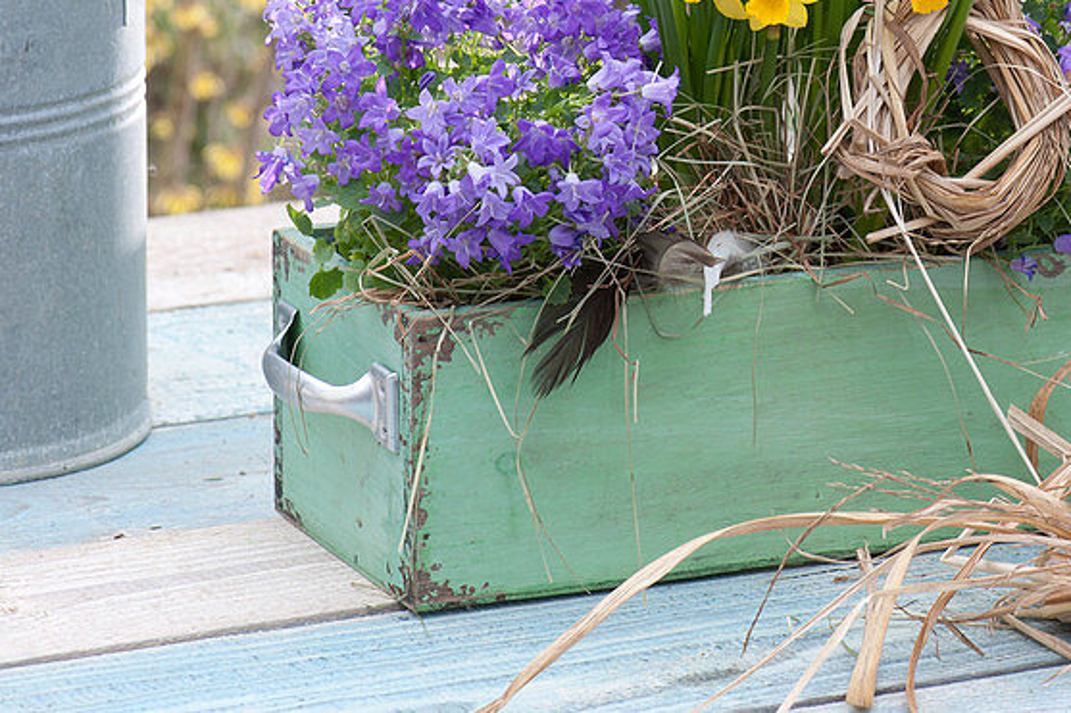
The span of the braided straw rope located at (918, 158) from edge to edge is 0.10 m.
